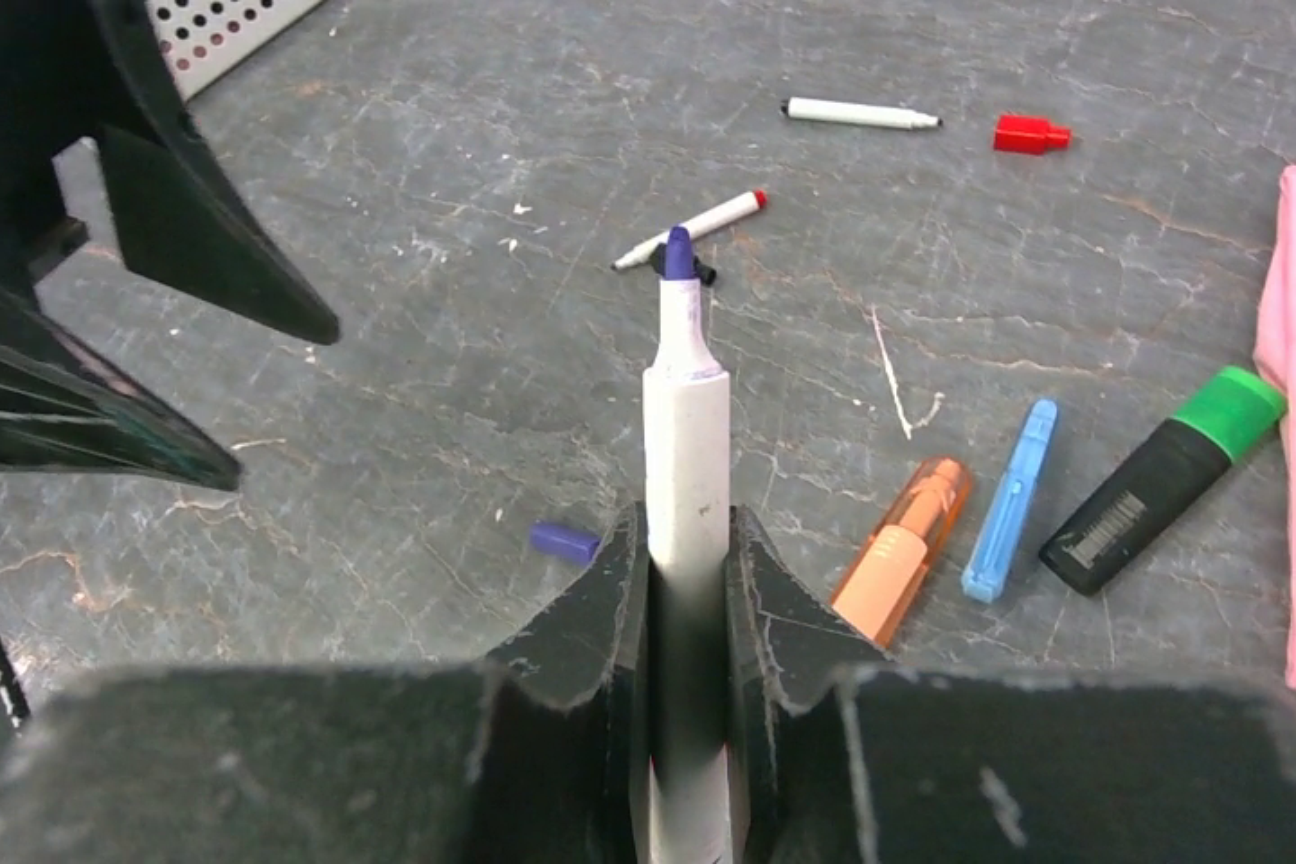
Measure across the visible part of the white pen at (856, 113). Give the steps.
Physical span ~ 8.4 cm
Endpoints: (781, 106), (943, 123)
Span in pixels = sqrt((943 - 781)**2 + (123 - 106)**2) = 163 px
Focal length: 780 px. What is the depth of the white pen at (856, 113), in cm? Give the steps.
Depth = focal length * physical span / span in pixels = 780 * 8.4 / 163 = 40.2 cm
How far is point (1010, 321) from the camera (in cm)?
34.0
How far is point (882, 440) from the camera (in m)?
0.331
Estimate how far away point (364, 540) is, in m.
0.370
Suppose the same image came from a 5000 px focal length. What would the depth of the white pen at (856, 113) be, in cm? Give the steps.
Depth = focal length * physical span / span in pixels = 5000 * 8.4 / 163 = 257.7 cm
